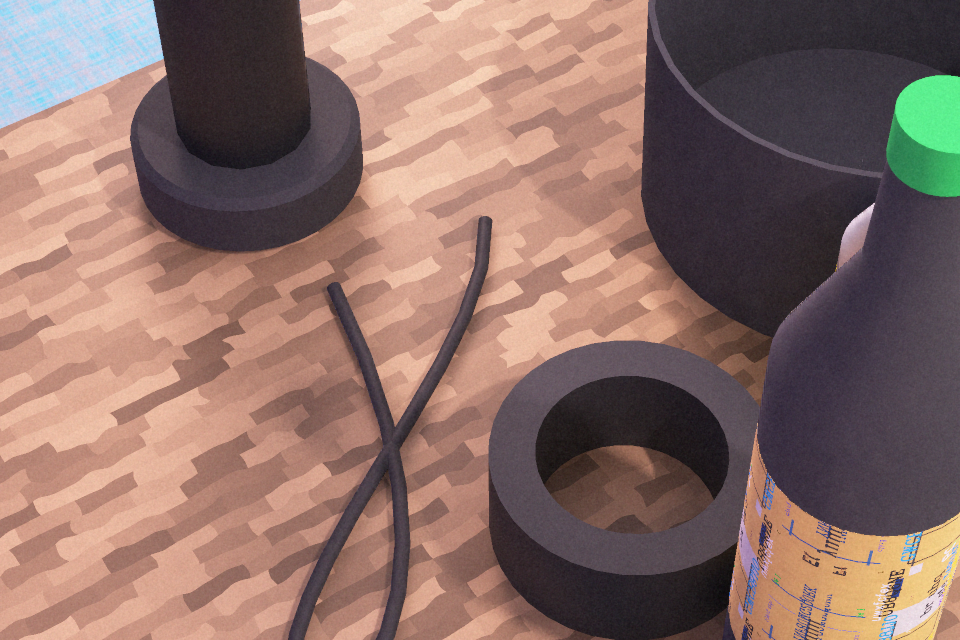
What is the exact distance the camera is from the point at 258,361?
0.874 m

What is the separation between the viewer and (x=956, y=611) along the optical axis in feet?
2.595

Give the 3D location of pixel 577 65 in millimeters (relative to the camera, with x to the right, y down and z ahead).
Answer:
(48, -126, 991)

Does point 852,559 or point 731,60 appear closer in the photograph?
point 852,559

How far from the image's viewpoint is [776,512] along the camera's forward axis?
0.657 metres

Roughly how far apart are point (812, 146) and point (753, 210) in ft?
0.443

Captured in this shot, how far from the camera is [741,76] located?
3.210 ft

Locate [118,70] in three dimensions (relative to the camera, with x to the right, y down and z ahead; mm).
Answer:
(-403, -278, 2224)

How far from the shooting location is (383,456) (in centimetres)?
83.4

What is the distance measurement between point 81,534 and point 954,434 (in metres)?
0.377

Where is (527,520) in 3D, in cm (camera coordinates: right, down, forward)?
(1.8, 7.7, 76.3)

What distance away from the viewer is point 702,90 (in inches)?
38.29

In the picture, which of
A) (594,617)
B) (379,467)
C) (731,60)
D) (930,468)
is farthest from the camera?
(731,60)

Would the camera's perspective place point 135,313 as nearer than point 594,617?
No

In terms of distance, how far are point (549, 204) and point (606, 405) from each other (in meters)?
0.144

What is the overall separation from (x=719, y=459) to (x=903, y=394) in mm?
213

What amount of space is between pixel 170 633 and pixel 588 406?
0.191 meters

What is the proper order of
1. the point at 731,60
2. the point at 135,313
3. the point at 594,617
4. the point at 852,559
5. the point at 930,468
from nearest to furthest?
the point at 930,468
the point at 852,559
the point at 594,617
the point at 135,313
the point at 731,60

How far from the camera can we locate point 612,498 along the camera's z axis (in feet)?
2.712

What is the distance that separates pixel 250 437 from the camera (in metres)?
0.848

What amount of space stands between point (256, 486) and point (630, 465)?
15.7cm

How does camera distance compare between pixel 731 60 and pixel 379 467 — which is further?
pixel 731 60

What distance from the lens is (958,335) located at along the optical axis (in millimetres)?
591
